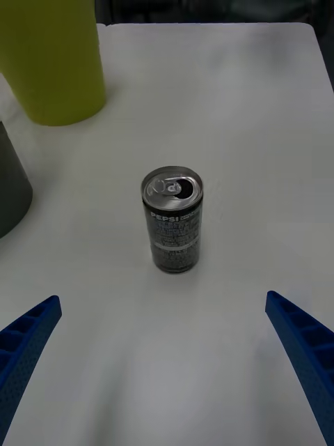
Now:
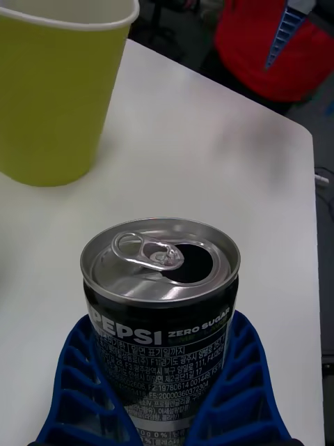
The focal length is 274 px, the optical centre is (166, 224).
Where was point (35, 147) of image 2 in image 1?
[51, 81]
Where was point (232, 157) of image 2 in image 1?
[227, 65]
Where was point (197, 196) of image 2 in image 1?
[199, 97]
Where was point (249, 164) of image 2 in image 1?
[245, 65]
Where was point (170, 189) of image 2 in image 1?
[173, 100]
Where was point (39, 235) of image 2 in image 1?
[74, 151]
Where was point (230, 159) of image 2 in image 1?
[225, 67]
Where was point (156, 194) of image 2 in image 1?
[162, 105]
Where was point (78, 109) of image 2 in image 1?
[69, 34]
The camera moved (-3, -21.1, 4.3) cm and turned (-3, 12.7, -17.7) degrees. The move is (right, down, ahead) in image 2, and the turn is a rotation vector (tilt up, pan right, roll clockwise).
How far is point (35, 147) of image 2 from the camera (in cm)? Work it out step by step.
Same point in image 1: (51, 81)
Lens distortion: small
With the camera's turn undone = (51, 81) rotated by (3, -12.7, 17.7) degrees = (28, 2)
Disparity in y = 2 − 147 = -145 px
Pixels from centre = 2 − 224 = -222 px
Depth = (focal length × move down − pixels from centre × move ahead) ÷ disparity = (274 × (-21.1) − (-222) × 4.3) ÷ (-145) = (-5781.4 − (-954.6)) ÷ (-145) = -4826.8 ÷ (-145) = 33.3 cm
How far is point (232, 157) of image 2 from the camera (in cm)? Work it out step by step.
Same point in image 1: (227, 65)
Lens distortion: small
With the camera's turn undone = (227, 65) rotated by (3, -12.7, 17.7) degrees = (214, 70)
Disparity in y = 70 − 157 = -87 px
Pixels from centre = 70 − 224 = -154 px
Depth = (focal length × move down − pixels from centre × move ahead) ÷ disparity = (274 × (-21.1) − (-154) × 4.3) ÷ (-87) = (-5781.4 − (-662.2)) ÷ (-87) = -5119.2 ÷ (-87) = 58.8 cm
